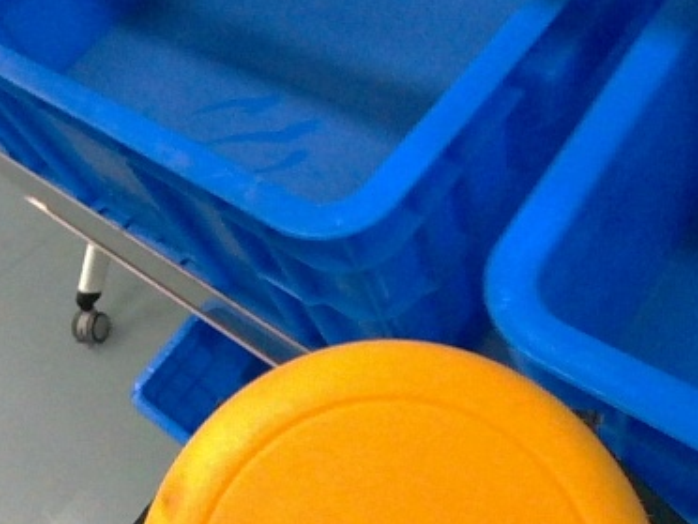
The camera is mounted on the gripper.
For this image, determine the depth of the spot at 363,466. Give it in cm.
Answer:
6.6 centimetres
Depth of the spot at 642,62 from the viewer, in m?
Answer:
0.259 metres
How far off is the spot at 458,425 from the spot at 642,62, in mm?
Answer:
227 millimetres
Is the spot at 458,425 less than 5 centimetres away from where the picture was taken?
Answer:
No
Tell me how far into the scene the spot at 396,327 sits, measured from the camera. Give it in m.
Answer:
0.317 metres
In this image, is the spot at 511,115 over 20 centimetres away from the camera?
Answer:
Yes
